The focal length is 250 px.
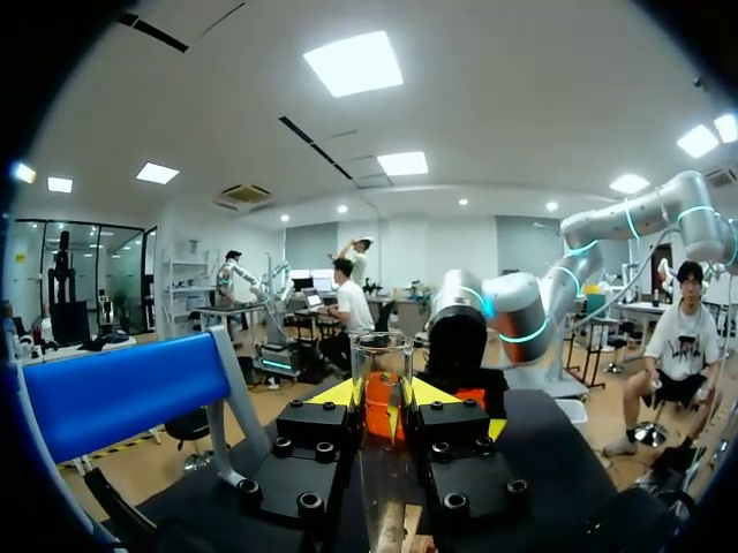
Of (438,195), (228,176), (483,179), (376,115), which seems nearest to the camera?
(376,115)

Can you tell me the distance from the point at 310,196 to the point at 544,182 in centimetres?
399.5

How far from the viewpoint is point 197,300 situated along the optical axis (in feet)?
11.706

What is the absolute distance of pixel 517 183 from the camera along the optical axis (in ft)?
10.595

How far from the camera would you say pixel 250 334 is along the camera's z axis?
4.303 meters

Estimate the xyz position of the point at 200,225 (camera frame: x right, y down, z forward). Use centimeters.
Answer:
(-353.6, -123.8, 370.9)

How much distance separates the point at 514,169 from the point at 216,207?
5.218 m

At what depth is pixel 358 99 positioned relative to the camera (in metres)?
1.651

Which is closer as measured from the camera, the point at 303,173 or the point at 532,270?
the point at 303,173

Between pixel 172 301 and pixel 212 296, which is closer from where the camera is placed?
pixel 172 301

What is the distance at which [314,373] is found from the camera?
100.02 inches

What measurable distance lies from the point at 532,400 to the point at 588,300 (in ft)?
7.285

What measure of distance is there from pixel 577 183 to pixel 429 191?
2.572 meters

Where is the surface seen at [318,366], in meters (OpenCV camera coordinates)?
(-0.736, 0.927, 2.727)

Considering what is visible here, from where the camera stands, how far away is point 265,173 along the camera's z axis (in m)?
2.923

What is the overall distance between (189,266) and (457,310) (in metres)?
4.862

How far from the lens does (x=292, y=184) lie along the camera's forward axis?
3471mm

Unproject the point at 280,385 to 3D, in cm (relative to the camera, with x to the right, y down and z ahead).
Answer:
(-104.7, 101.2, 226.5)

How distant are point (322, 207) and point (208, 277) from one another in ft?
8.748

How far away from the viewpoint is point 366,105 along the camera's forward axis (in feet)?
5.719

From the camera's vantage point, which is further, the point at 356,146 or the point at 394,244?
the point at 394,244

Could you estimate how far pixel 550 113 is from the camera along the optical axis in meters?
1.436

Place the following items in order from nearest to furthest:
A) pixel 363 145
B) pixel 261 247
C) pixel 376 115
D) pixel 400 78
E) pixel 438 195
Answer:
pixel 400 78 < pixel 376 115 < pixel 363 145 < pixel 438 195 < pixel 261 247
